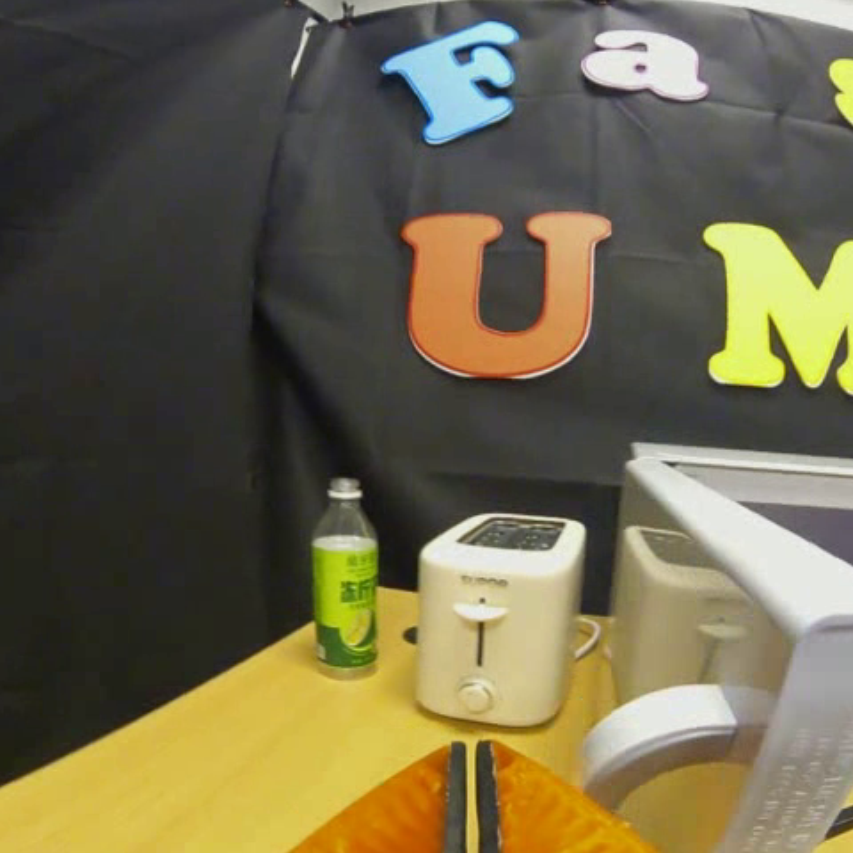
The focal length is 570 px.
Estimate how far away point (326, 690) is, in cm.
45.8
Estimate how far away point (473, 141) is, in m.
0.758
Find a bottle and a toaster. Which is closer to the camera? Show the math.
Bottle: at (343, 546), depth ~ 46.9 cm
Toaster: at (502, 564), depth ~ 40.7 cm
Compare the depths: 40.7 < 46.9
Closer to the camera: toaster
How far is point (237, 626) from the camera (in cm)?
77.8
